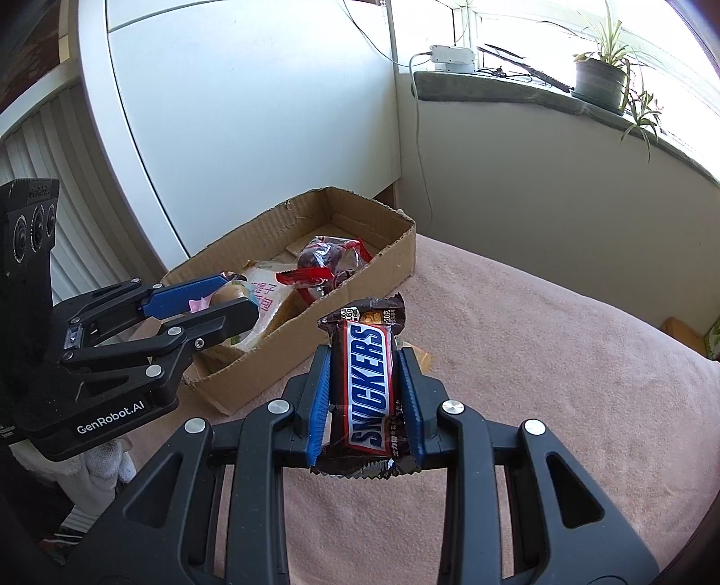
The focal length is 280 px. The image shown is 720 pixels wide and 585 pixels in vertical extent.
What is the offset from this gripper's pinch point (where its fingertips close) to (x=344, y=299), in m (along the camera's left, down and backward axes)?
(0.016, -0.024, -0.103)

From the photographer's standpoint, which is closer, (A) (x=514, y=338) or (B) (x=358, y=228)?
(A) (x=514, y=338)

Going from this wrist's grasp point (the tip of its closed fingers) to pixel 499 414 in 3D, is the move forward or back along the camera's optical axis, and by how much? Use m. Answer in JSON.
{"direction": "forward", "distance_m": 0.058}

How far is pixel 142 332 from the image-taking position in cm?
28.8

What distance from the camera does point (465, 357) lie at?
229 mm

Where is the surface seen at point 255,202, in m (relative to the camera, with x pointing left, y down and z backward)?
(0.176, -0.135, -0.425)

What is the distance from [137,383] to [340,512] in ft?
0.529

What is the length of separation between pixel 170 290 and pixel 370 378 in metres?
0.130

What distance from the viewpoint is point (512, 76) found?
25.47 inches

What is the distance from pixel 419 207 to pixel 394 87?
365mm

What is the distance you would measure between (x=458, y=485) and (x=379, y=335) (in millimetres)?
72

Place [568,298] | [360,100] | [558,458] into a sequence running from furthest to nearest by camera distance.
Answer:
[360,100]
[568,298]
[558,458]

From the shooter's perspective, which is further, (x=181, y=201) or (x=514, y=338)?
(x=181, y=201)

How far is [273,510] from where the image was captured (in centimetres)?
4.2

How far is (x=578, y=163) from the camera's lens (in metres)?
0.432

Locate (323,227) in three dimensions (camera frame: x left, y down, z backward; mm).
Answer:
(53, -80, -386)

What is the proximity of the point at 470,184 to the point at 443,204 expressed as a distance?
10.5 centimetres

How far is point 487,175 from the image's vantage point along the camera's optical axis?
60.1cm

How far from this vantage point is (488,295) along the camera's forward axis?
27.4 cm

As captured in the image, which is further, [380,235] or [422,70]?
[422,70]

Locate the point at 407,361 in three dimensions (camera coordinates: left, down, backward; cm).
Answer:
(-1.8, 3.0, -10.4)

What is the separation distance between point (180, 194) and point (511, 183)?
0.680 metres

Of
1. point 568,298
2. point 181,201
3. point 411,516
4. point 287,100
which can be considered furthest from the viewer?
point 287,100

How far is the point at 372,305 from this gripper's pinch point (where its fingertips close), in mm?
27

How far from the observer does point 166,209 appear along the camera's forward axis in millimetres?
297

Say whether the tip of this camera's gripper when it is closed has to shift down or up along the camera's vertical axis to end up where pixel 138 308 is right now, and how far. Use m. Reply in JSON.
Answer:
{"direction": "up", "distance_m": 0.021}

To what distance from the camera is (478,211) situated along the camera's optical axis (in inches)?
26.65
